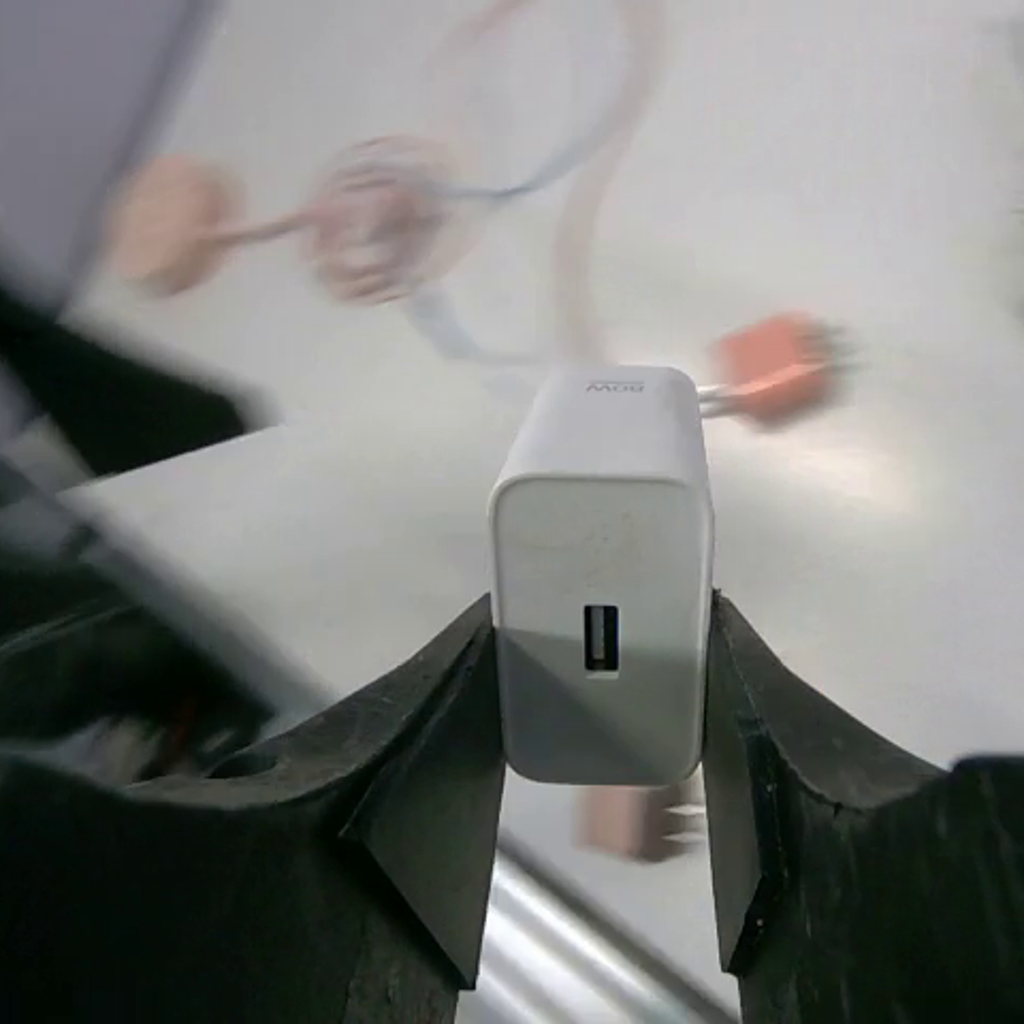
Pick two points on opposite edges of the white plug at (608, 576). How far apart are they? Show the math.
True span ~ 3.1 cm
Edge pixels: (493, 576), (711, 576)
Span in pixels = 711 - 493 = 218 px
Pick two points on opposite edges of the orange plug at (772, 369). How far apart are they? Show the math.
True span ~ 4.8 cm
Edge pixels: (753, 324), (791, 415)
Span in pixels = sqrt((791 - 753)**2 + (415 - 324)**2) = 99 px
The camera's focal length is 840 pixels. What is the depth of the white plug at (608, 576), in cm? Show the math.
Depth = focal length * true span / span in pixels = 840 * 3.1 / 218 = 11.9 cm
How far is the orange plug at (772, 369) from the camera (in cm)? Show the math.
Depth = focal length * true span / span in pixels = 840 * 4.8 / 99 = 40.7 cm
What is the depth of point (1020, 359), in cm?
38.3
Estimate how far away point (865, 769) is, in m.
0.073
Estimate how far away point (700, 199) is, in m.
0.467
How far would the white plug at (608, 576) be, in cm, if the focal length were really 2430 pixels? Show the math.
Depth = focal length * true span / span in pixels = 2430 * 3.1 / 218 = 34.6 cm
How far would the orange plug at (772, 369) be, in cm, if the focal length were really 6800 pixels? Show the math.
Depth = focal length * true span / span in pixels = 6800 * 4.8 / 99 = 329.7 cm
